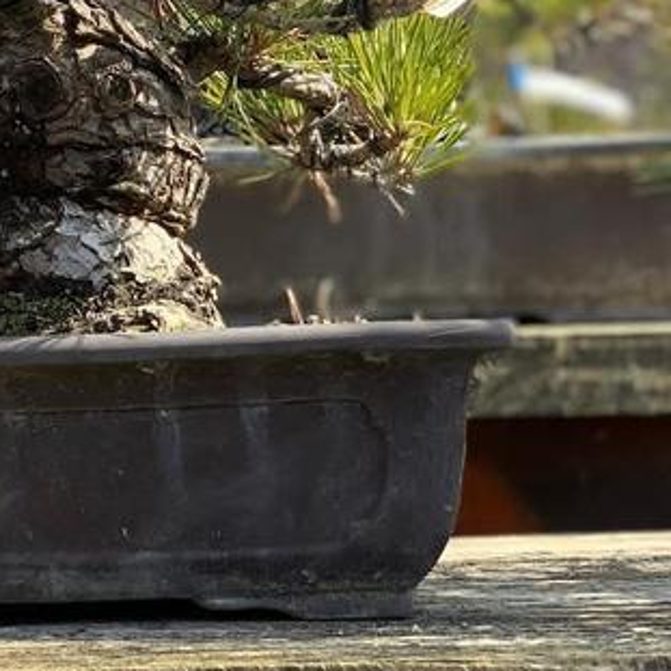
From end to end, how long is the pot foot at pixel x=320, y=605, in m? Answer: roughly 0.07 m
Measure the straight-line distance from the pot foot at pixel x=320, y=605 to the rectangular pot at pixel x=65, y=471. Report lengths in m. Answer: roughly 0.09 m
